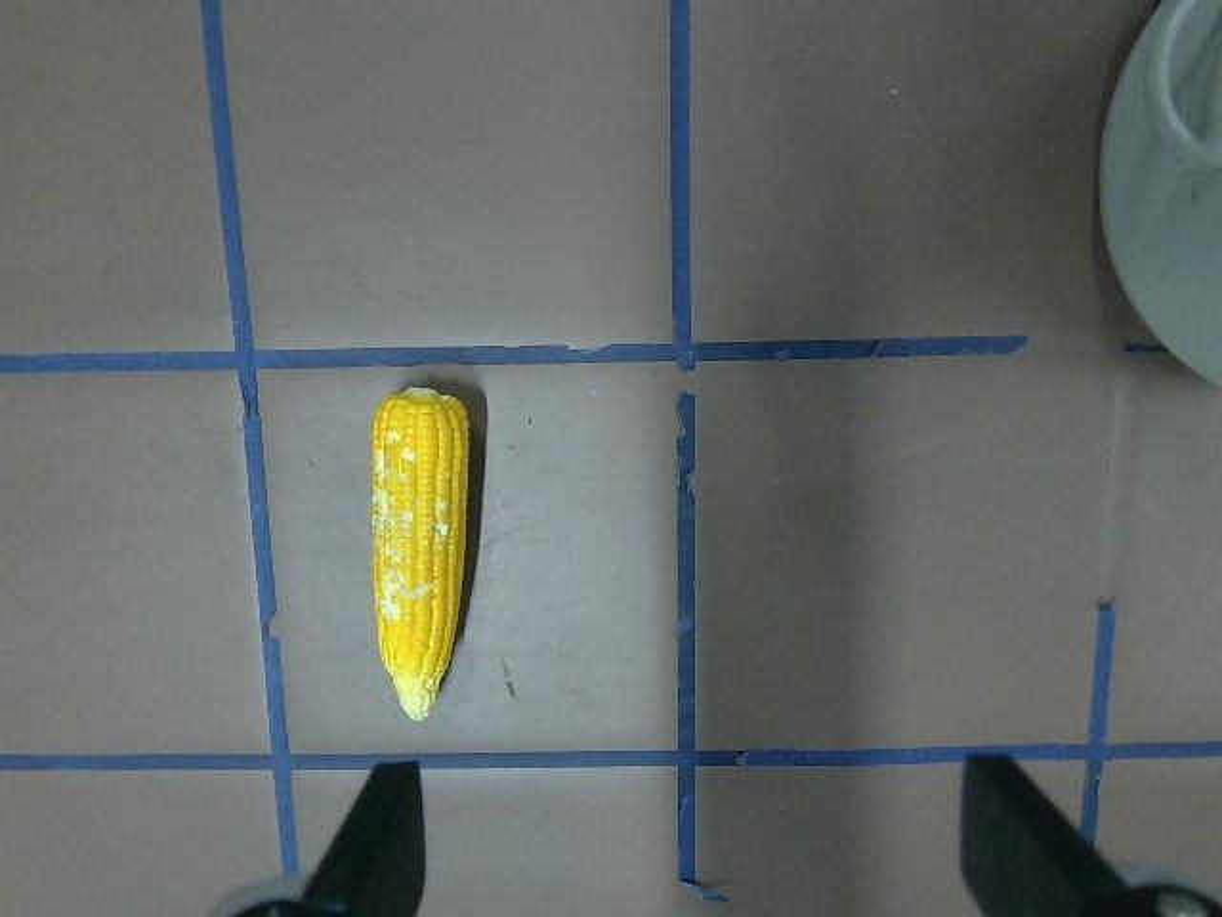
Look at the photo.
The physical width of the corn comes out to 0.045 m.
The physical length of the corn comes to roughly 0.182 m.
